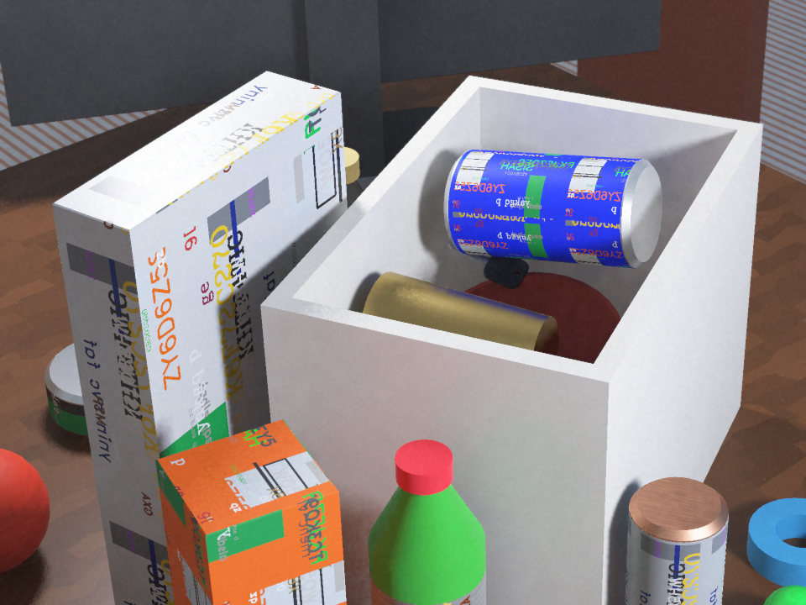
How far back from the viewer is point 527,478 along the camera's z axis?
1.00 m

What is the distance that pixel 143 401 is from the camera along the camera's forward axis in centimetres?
102.3

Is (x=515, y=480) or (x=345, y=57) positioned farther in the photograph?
(x=345, y=57)

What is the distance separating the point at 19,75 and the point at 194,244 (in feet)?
1.75

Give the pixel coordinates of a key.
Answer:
[499,268]

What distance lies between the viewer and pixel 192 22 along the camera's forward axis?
148.7 centimetres

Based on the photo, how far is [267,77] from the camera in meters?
1.10

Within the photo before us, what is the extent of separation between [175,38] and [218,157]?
19.44 inches

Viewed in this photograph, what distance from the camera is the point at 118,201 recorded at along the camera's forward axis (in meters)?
0.98

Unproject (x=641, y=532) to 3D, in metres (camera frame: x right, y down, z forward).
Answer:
(0.126, 0.122, 0.989)

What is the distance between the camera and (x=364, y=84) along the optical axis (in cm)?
151.6

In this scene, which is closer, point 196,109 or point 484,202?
point 484,202

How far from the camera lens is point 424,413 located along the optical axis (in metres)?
1.01

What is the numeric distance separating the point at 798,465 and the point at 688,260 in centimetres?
24.5

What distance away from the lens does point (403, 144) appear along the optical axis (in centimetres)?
160.8

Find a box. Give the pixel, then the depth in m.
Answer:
(189, 292), 1.018 m

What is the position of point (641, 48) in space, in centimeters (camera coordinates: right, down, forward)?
(20.3, -21.5, 157.8)

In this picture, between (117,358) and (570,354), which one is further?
(570,354)

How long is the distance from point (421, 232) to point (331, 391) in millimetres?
189
